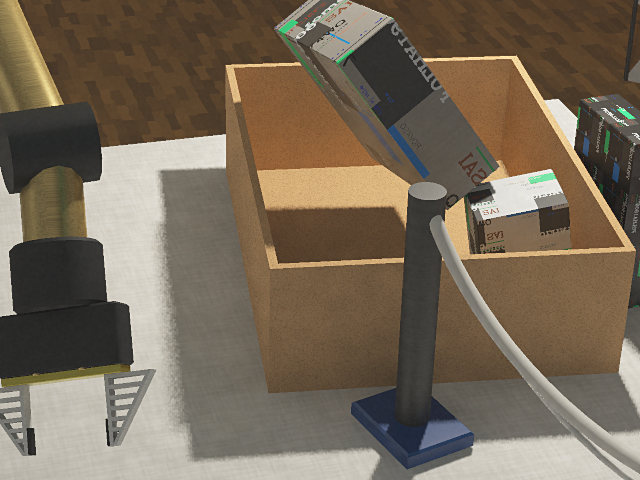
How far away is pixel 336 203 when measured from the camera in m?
1.604

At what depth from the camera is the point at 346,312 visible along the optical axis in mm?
1293

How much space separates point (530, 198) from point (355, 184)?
1.043 ft

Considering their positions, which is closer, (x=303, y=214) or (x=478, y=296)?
(x=478, y=296)

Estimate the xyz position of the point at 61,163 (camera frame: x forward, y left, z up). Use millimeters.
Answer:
(1108, 179, 53)

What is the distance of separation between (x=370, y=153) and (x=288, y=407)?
13.16 inches

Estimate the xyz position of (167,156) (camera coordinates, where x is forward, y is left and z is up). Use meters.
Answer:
(1.690, 0.161, 0.088)

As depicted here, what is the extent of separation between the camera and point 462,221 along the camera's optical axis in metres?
1.579

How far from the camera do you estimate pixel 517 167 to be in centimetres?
163.4

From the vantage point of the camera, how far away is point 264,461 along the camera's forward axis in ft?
4.079

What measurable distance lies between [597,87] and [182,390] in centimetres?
242.3

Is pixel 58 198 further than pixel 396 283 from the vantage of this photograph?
No

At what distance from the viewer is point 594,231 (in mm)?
1387

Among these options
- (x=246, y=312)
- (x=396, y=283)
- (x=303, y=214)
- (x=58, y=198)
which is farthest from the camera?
(x=303, y=214)

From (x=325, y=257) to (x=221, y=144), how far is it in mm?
264

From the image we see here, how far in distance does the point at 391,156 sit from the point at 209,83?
2.158 metres

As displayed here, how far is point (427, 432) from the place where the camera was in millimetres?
1256

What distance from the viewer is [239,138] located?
1.484 metres

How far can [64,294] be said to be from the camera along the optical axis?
108.3 centimetres

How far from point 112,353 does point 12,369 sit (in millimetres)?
74

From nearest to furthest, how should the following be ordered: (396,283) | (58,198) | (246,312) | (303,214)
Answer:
1. (58,198)
2. (396,283)
3. (246,312)
4. (303,214)

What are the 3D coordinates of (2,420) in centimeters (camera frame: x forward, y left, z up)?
(110.8, 22.0, -12.5)

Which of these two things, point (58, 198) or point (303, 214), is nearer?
point (58, 198)
